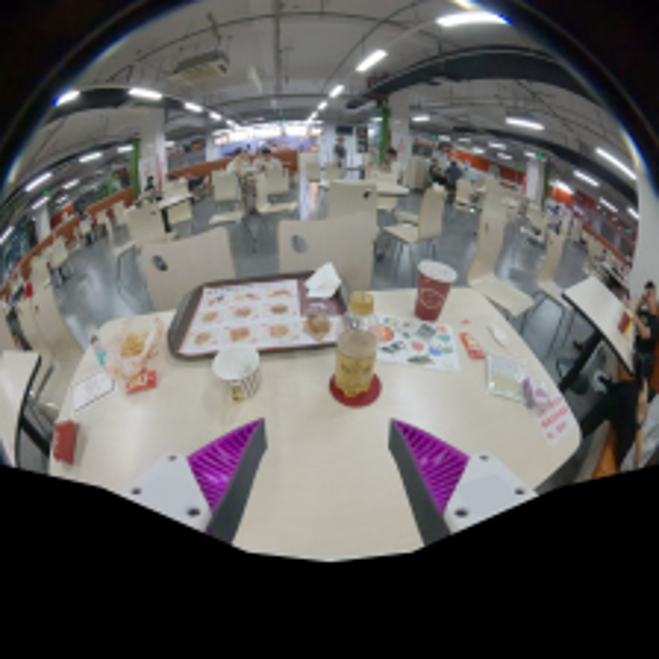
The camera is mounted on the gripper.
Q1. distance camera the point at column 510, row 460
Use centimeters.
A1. The point at column 510, row 460 sits about 30.0 cm away.

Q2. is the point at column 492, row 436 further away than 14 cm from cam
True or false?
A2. True

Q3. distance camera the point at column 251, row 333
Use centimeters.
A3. About 52.0 cm from the camera.

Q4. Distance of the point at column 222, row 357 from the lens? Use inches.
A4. Around 15.8 in.

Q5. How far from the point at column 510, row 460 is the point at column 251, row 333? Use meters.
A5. Approximately 0.553 m.

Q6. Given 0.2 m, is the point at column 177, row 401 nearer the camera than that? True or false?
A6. False

